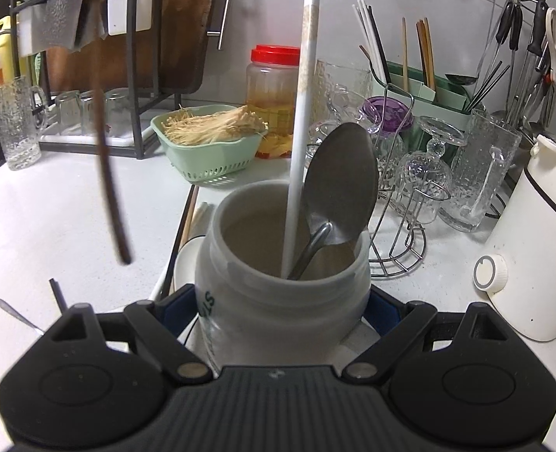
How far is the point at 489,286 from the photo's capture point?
23.1cm

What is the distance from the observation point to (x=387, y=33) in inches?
14.57

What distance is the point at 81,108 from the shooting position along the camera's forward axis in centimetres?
40.4

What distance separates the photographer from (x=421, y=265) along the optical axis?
28.9cm

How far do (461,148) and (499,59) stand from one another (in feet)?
0.764

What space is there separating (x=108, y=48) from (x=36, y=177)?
25.5cm

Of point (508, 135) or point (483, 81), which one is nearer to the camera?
point (508, 135)

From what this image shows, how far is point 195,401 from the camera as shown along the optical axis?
48 millimetres

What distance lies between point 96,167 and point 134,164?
0.213 feet

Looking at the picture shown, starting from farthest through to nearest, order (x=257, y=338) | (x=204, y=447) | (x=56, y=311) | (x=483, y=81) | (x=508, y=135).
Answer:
(x=483, y=81), (x=508, y=135), (x=56, y=311), (x=257, y=338), (x=204, y=447)

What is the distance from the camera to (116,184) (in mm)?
342

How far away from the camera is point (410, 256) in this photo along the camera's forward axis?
297 millimetres

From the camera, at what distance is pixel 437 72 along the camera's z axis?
1.281 ft

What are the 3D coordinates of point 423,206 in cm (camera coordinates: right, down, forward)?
(16.8, -2.2, 30.1)

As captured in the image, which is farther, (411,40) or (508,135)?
(411,40)

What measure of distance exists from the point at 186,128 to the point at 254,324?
0.339 meters

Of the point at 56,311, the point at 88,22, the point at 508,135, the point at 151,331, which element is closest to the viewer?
the point at 151,331

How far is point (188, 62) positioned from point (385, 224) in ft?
1.242

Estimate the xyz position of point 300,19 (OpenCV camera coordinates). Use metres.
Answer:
(0.038, -0.340, 0.383)

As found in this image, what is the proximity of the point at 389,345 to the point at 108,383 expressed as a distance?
7.0 cm

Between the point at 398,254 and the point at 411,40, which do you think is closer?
the point at 398,254

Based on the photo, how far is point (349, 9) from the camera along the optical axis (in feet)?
1.169

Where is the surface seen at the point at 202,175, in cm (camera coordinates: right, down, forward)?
(-9.5, -6.4, 34.9)
